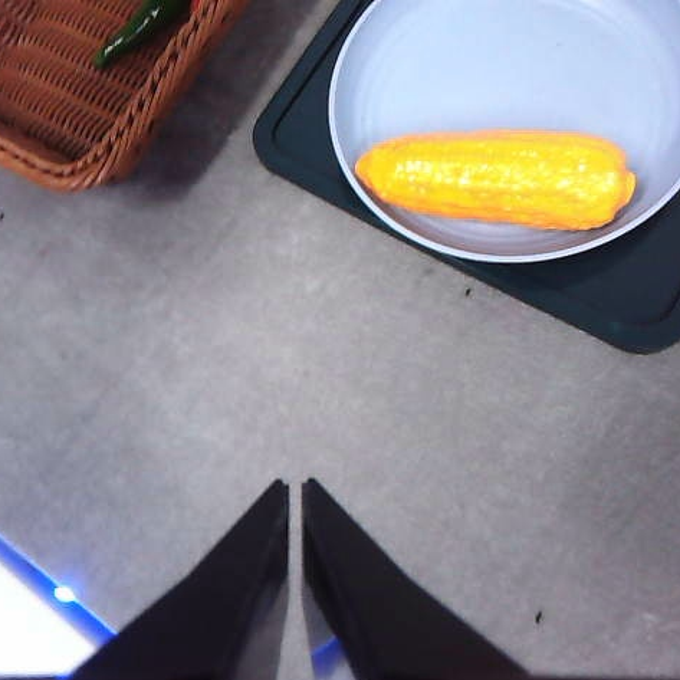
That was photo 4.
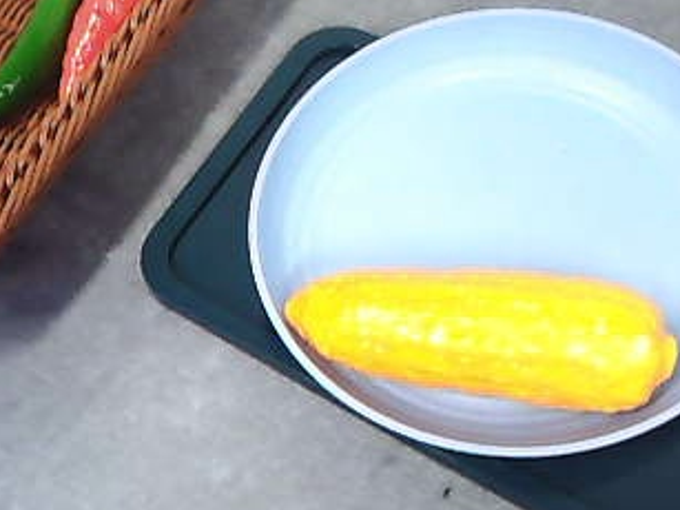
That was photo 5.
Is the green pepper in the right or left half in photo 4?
left
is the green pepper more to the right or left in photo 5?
left
